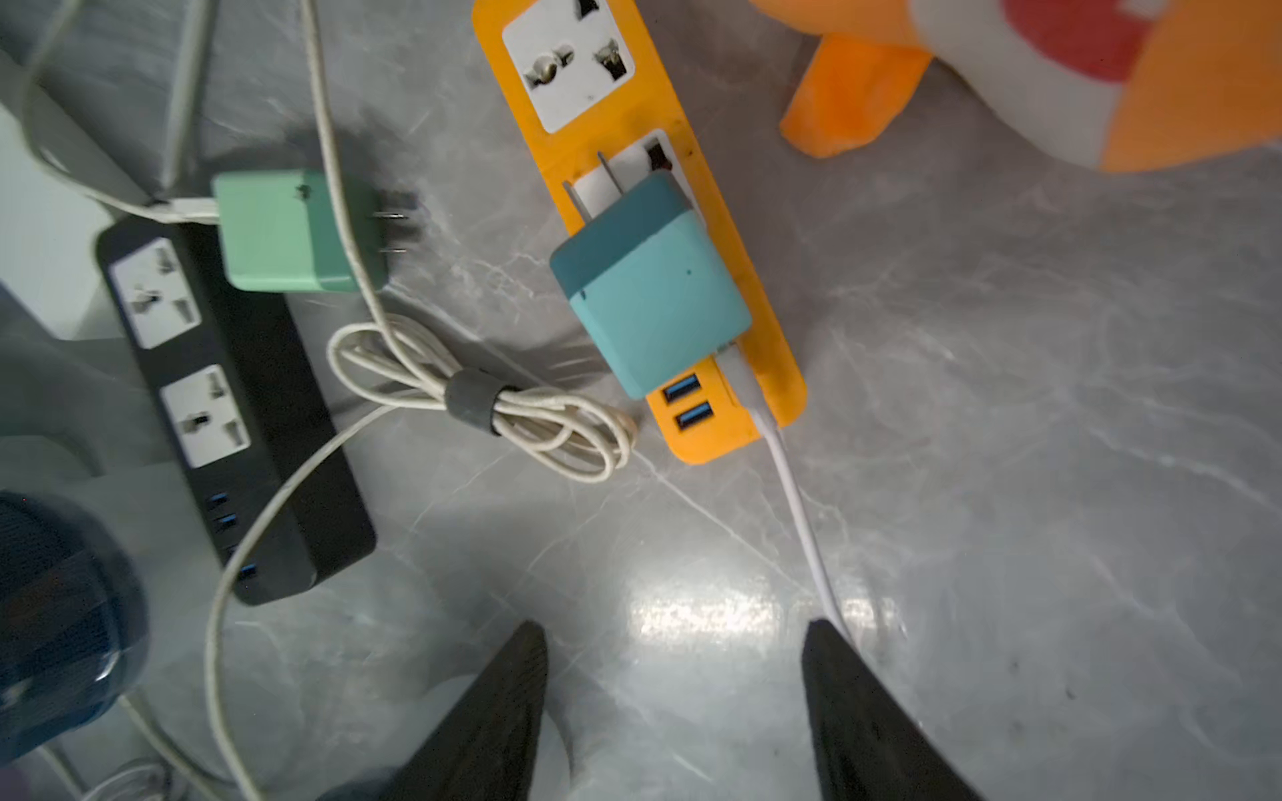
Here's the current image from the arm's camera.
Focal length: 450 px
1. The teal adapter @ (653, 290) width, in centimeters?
roughly 4.0 cm
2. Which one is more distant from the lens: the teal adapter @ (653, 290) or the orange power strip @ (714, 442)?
the orange power strip
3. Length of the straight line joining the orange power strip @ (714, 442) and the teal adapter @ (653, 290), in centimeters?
roughly 5.5 cm
